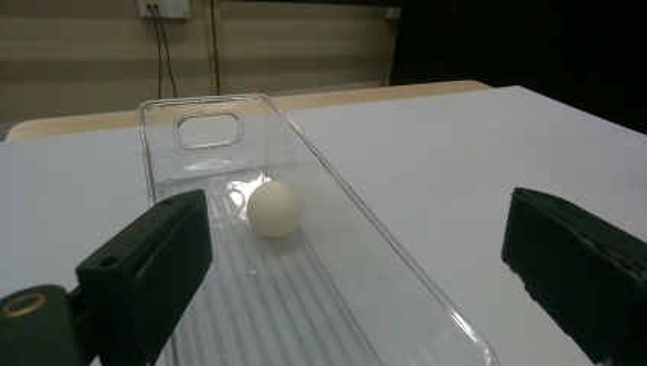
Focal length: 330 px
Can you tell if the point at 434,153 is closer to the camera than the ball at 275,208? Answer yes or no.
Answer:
no
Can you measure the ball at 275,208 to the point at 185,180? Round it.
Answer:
About 11 centimetres.
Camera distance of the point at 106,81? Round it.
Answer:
Estimated at 128 centimetres.
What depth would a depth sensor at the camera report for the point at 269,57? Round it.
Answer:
The depth is 154 centimetres.
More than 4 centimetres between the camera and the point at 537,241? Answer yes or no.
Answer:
yes
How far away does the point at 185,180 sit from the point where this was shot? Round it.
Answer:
Looks like 29 centimetres.
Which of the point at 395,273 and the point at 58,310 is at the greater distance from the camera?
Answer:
The farther one is the point at 395,273.
